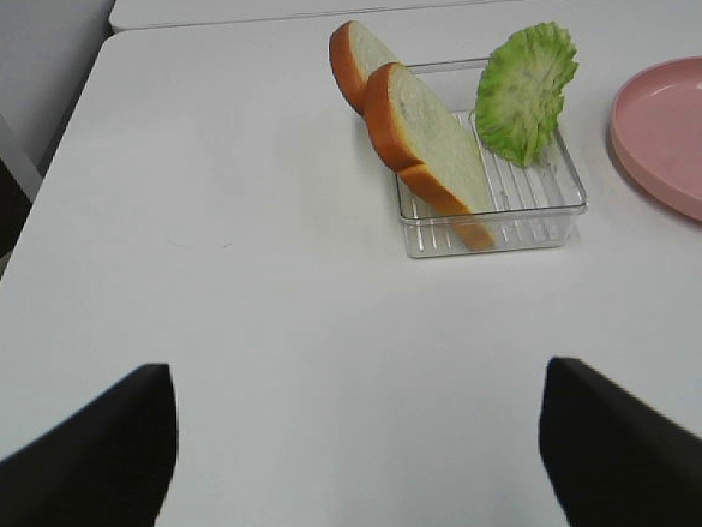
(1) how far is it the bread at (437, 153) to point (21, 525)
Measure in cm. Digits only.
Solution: 38.5
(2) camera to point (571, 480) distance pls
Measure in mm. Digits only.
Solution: 108
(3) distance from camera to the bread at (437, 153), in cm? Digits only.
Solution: 42.4
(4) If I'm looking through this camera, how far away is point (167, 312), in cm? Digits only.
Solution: 43.9
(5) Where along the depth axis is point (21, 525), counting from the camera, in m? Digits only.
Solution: 0.069
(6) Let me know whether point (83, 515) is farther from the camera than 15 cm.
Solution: no
